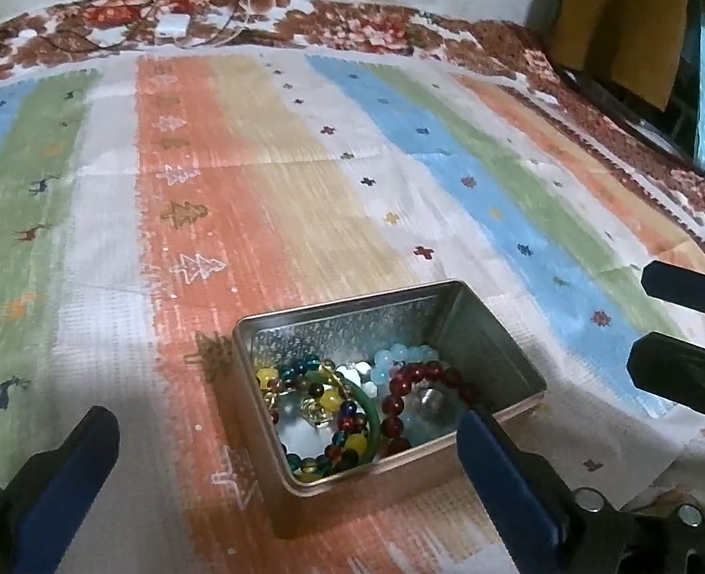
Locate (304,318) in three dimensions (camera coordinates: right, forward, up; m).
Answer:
(-0.024, 0.214, -0.016)

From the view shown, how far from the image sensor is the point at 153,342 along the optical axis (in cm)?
24.3

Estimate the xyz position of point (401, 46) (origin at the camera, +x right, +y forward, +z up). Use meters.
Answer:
(0.141, 0.915, 0.590)

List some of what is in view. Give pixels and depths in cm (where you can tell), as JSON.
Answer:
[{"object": "striped cloth", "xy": [7, 268], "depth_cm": 24.8}, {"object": "open metal tin", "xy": [485, 337], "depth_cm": 23.7}, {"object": "pale blue bead bracelet", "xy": [400, 354]}, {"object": "green bangle", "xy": [372, 419]}, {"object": "multicoloured bead bracelet", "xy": [317, 417]}]

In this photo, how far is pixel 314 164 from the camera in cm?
44.3

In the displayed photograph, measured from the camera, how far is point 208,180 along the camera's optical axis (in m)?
0.384

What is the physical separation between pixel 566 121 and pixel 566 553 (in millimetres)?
1087

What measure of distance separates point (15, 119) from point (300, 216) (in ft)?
1.482

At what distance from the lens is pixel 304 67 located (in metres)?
0.682

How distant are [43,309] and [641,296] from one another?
1.949 ft

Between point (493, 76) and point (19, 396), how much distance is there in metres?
1.172

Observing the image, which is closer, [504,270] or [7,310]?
[7,310]

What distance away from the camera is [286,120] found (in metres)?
0.512

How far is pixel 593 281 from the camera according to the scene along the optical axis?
0.409 m

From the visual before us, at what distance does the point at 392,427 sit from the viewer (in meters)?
0.231

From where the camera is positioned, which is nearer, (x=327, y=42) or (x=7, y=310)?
(x=7, y=310)

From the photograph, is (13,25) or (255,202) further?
(13,25)

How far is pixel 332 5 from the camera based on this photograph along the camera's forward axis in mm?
930
